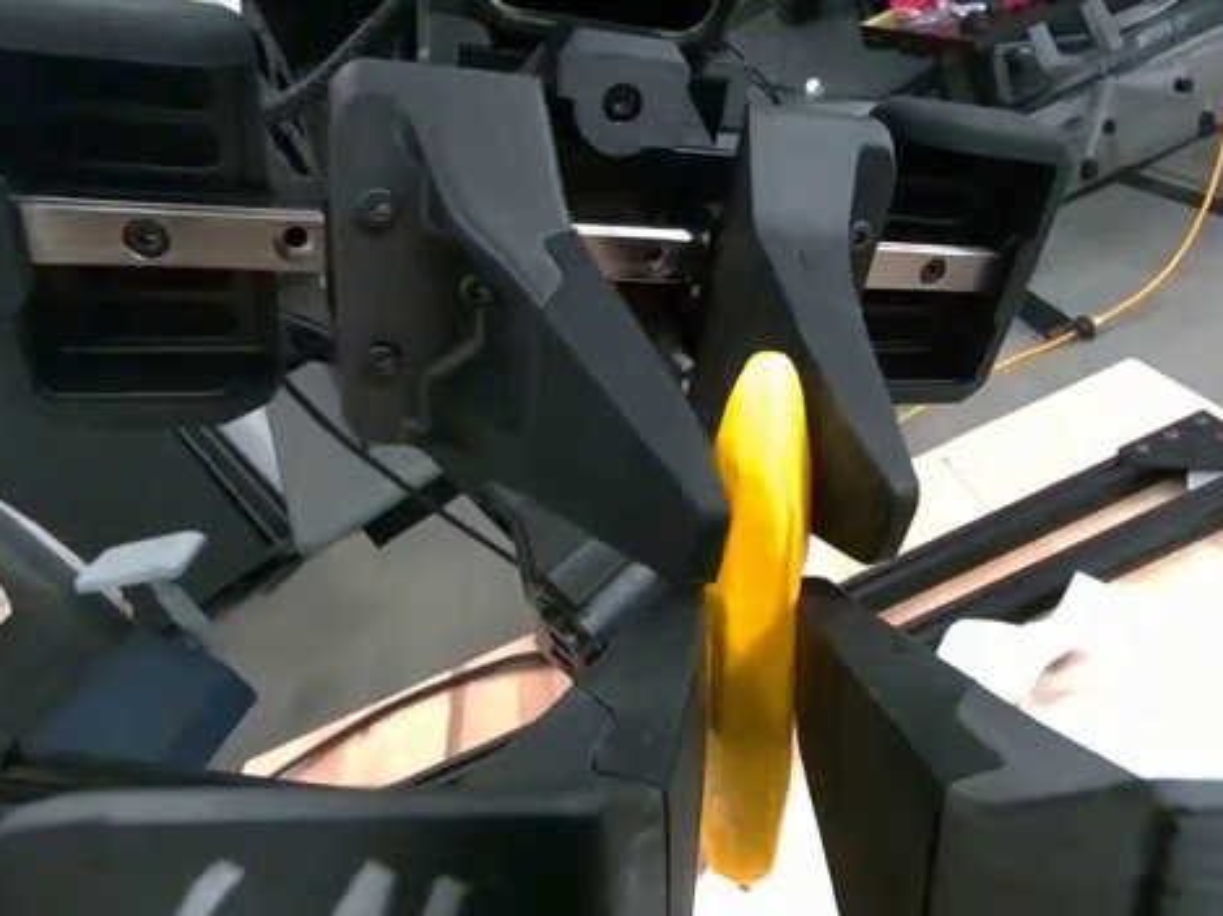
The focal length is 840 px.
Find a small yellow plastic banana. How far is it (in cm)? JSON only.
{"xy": [761, 451], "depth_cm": 9.3}
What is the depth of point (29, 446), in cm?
259.7
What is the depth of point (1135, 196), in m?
2.652
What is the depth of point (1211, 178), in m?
2.554
